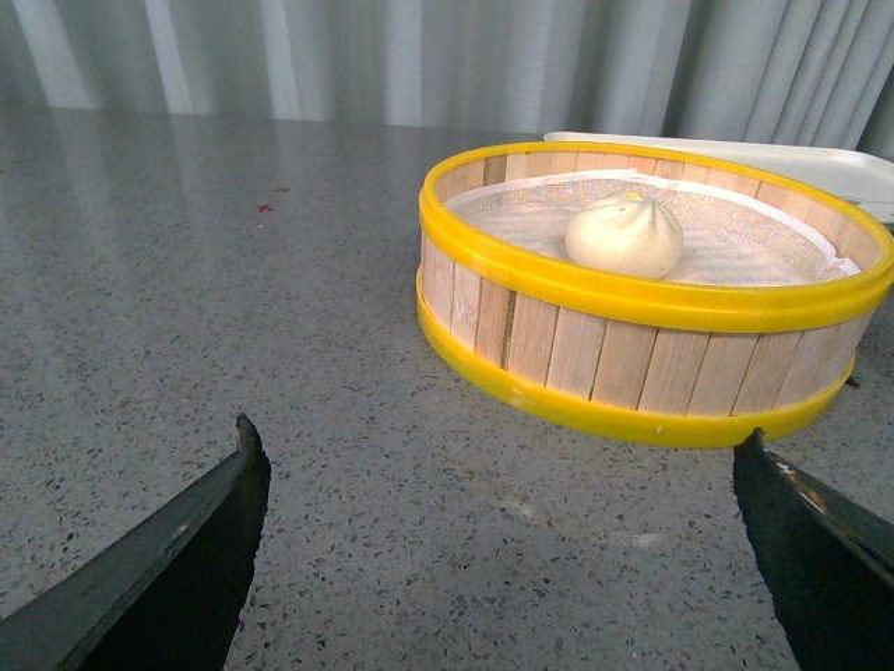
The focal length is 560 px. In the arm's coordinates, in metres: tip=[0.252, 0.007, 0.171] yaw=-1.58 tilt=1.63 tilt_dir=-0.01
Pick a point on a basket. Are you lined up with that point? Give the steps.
Basket: pixel (643, 351)
Spot straight below the gripper: below the picture
Gap right in the picture ~ 0.062 m
Gap up in the picture ~ 0.096 m
Picture right, in the arm's axes = (cos(yaw), sin(yaw)) = (cos(-1.58), sin(-1.58)) = (-0.009, -1.000)
Picture up, in the arm's axes = (-sin(yaw), cos(yaw)) = (1.000, -0.009)
Move = gap right * picture right + gap up * picture up = 0.062 * (-0.009, -1.000) + 0.096 * (1.000, -0.009) = (0.095, -0.063) m
Target = tip + move = (0.252, 0.007) + (0.095, -0.063) = (0.347, -0.056) m
Distance to move = sqrt(0.095**2 + (-0.063)**2) = 0.114 m
Lined up (within 0.02 m)? 0.114 >= 0.02, so no
